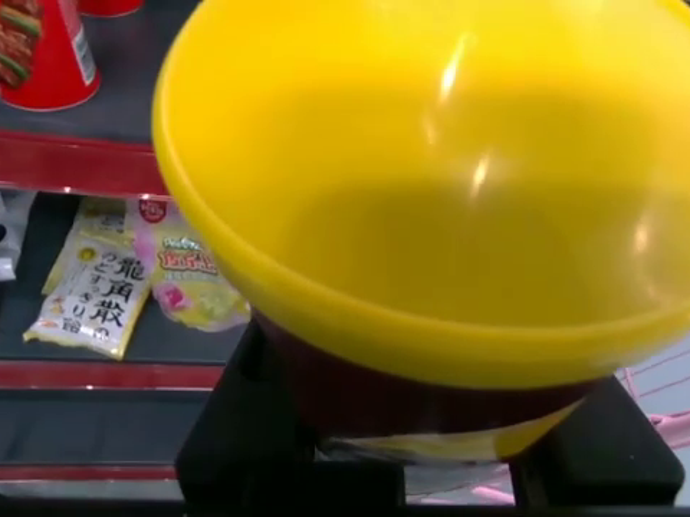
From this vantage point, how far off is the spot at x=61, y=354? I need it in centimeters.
It's roughly 64.3 centimeters from the lens.
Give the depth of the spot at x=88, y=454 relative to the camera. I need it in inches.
That's 37.2 inches.
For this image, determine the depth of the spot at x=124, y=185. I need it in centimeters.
It's roughly 34.5 centimeters from the lens.
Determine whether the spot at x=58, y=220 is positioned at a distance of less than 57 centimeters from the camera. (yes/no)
no
